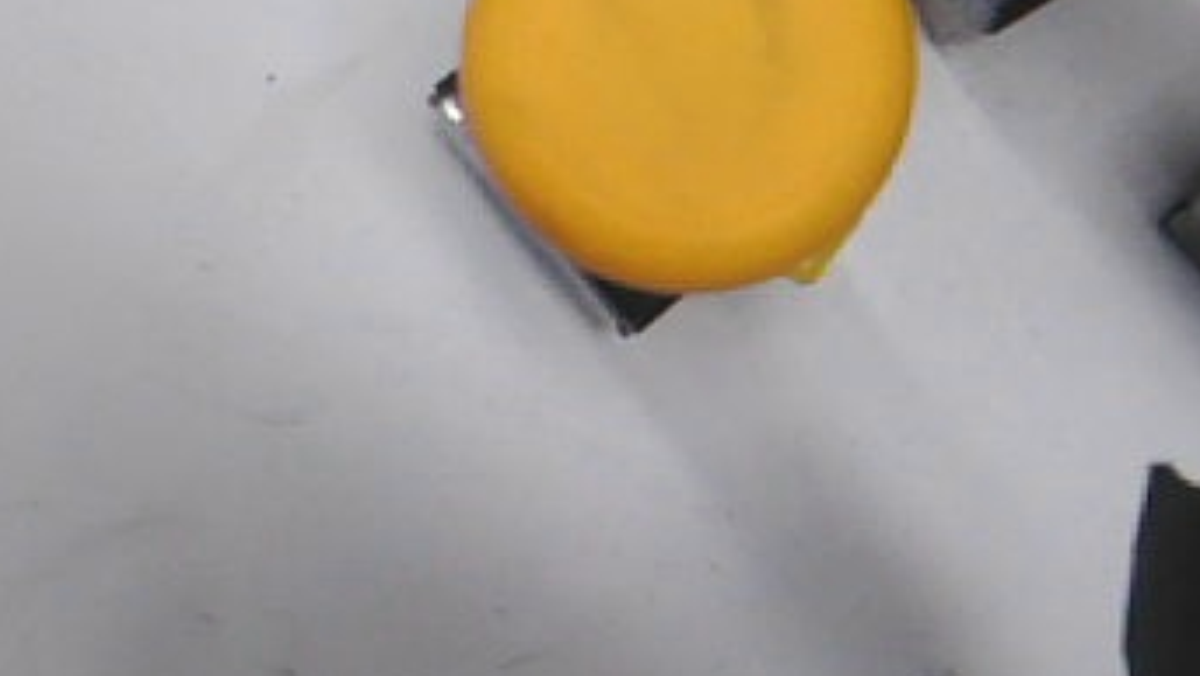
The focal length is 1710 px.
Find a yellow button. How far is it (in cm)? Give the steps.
Pixel: (687, 75)
Edge pixels: (463, 64), (914, 64)
Apparent size = 914 − 463 = 451 px
Physical size ≈ 3.7 cm
Distance from the camera = focal length × physical size ÷ apparent size = 1710 × 3.7 ÷ 451 = 14.0 cm
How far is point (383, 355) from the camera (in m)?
0.212
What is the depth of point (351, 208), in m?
0.213
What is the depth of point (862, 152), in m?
0.141
